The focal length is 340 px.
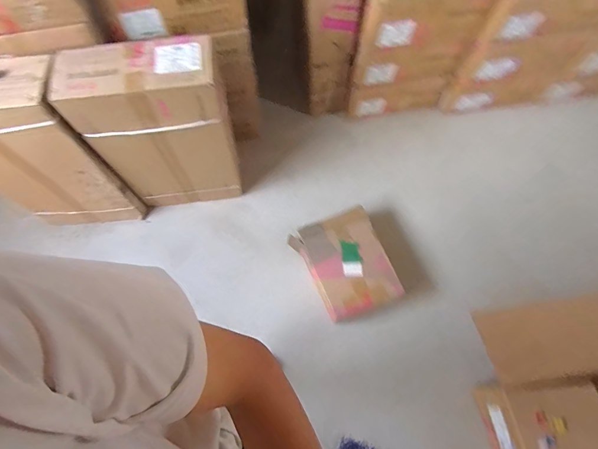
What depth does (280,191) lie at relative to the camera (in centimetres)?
168.9

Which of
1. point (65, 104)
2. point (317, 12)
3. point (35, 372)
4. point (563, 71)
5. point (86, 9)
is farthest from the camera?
point (563, 71)

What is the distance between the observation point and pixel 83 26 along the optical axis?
108.3cm

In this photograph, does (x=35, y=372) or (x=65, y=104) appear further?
(x=65, y=104)

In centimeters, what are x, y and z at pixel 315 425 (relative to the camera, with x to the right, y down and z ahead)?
(5.8, 77.3, 131.7)

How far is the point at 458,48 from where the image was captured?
5.447 ft

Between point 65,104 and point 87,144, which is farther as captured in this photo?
point 87,144

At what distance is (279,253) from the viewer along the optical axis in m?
1.593

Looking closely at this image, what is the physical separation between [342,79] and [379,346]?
1309 millimetres

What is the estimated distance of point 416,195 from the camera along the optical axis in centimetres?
167.9

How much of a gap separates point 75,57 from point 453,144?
5.269 ft

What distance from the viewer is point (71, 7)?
102.5 centimetres

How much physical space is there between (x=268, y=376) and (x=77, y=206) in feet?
4.977

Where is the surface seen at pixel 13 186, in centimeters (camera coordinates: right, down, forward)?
(-121.0, -16.2, 131.7)

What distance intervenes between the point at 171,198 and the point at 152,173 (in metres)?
0.254

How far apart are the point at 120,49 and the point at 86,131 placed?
0.929 feet

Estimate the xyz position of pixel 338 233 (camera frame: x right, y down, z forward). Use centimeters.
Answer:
(16.9, 3.9, 154.9)

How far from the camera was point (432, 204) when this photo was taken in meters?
1.643

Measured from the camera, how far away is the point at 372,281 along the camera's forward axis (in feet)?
4.717

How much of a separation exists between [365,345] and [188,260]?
2.931 feet

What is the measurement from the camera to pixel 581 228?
1.913 meters

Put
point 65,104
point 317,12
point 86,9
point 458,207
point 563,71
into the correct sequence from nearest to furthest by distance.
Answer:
point 65,104
point 86,9
point 317,12
point 458,207
point 563,71

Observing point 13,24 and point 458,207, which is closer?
point 13,24
